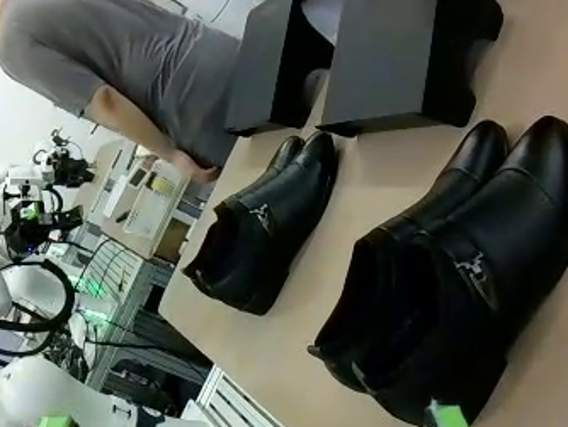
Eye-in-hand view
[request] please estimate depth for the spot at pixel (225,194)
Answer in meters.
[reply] 1.187 m, roughly.
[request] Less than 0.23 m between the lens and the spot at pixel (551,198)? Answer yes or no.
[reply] No
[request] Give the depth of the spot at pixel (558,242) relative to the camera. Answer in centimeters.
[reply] 43.7 cm or so.
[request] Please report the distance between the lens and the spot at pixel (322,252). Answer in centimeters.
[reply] I'd estimate 77.0 cm.
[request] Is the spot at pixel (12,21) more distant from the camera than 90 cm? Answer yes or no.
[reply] Yes
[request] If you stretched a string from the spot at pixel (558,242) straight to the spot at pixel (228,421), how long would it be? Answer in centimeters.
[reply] About 75.2 cm apart.
